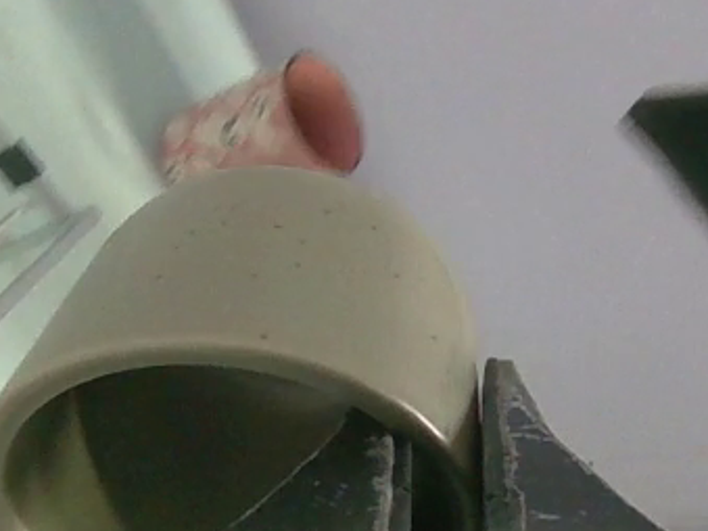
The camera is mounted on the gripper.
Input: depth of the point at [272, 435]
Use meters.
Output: About 0.157m
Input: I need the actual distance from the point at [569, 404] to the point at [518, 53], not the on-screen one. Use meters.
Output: About 0.341m
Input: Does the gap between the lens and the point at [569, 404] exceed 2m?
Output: Nope
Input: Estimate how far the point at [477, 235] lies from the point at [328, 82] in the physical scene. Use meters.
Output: About 0.244m
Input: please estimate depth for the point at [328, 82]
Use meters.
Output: About 0.637m
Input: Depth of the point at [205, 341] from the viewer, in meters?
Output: About 0.099m
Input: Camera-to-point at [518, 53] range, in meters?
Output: About 0.735m
